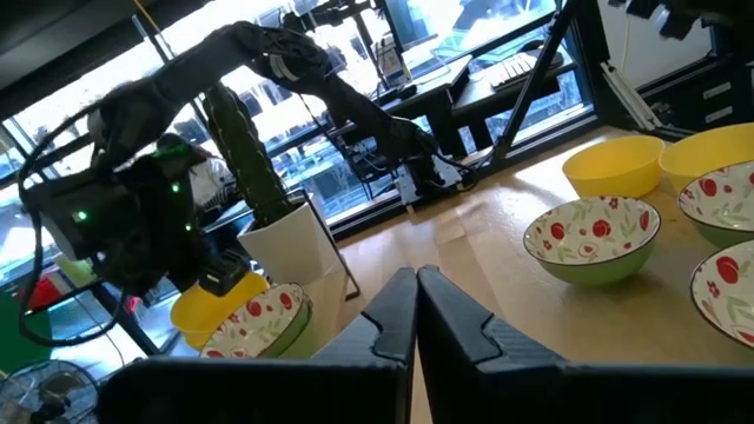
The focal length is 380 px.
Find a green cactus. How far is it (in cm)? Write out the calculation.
Position in the image: (233, 131)
Endpoints: (227, 162), (263, 144)
Size in the image = √((263 − 227)² + (162 − 144)²) = 40 px
Physical size ≈ 6.0 cm
Depth = focal length × physical size ÷ size in the image = 380 × 6.0 ÷ 40 = 57.0 cm
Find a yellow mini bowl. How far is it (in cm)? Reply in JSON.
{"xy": [203, 310], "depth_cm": 49.4}
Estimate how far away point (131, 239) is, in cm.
39.6
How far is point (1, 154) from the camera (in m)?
2.982
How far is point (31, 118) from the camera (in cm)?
306.7
